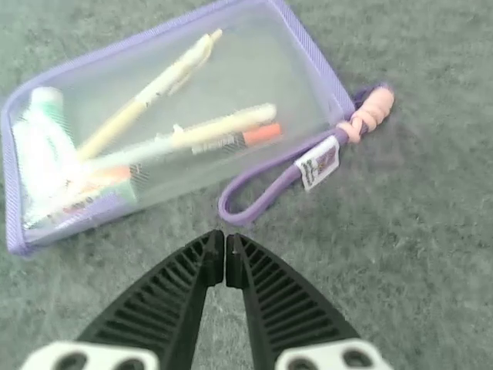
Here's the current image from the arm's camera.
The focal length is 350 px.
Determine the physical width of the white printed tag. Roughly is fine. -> approx. 1 in
